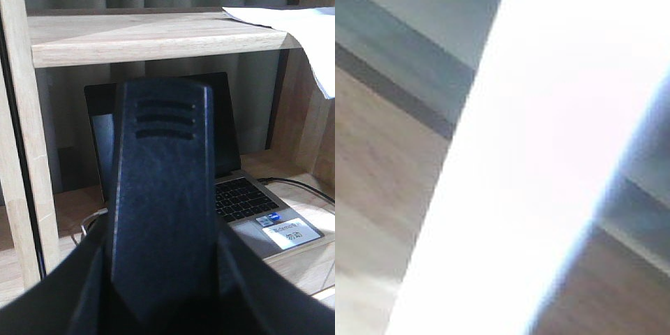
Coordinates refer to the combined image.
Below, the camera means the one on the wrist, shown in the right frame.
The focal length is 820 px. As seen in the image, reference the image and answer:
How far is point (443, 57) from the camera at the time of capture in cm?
76.1

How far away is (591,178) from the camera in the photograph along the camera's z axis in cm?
10.9

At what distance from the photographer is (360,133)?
0.696 metres

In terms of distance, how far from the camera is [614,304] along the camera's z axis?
632mm

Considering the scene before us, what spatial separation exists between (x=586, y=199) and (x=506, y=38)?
2.5cm

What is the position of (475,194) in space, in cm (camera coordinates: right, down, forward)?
(-0.5, 0.5, 14.0)

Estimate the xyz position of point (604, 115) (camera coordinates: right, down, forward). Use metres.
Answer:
(0.013, -0.007, 0.101)

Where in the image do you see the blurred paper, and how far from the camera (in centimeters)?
[596,97], 10.1 centimeters

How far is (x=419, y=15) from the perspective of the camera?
761 mm

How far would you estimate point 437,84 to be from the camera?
0.767 metres

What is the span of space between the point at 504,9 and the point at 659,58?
1.28 inches

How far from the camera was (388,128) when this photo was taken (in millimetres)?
708

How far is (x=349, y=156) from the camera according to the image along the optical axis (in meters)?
0.678

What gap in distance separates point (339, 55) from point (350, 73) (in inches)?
1.20
